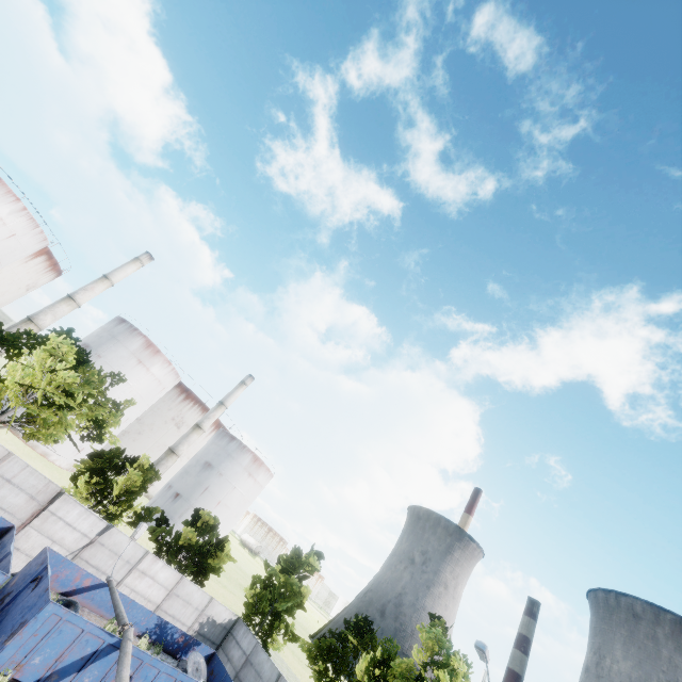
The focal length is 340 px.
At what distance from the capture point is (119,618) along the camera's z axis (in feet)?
46.7

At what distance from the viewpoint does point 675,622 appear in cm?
6300

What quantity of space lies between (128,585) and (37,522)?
6.32 m

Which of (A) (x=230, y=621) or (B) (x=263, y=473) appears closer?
(A) (x=230, y=621)

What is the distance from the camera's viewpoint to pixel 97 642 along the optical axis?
41.9 feet

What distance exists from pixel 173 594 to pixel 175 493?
117ft

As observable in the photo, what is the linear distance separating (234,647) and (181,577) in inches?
243

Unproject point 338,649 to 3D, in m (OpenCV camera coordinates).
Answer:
(-0.17, 19.41, 21.45)

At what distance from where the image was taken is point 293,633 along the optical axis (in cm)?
2466

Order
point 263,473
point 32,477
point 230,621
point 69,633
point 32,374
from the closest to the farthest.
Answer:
point 69,633, point 32,477, point 32,374, point 230,621, point 263,473

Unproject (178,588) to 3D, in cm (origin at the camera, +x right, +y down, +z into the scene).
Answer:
(-1014, 1546, 2128)

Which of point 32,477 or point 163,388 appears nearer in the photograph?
point 32,477

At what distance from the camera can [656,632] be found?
63406 millimetres

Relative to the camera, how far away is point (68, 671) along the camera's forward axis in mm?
12203

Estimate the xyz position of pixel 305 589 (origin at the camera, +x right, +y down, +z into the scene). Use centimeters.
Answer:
(-281, 1960, 2686)

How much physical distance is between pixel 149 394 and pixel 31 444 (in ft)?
43.0

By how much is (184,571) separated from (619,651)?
85942 mm

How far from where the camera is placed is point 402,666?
18.0 metres

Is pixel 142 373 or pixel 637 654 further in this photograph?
pixel 637 654

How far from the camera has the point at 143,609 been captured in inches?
689

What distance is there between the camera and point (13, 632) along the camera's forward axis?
11438 mm

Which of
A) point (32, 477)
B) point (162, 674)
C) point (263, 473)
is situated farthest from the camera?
point (263, 473)

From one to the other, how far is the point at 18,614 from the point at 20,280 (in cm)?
8915
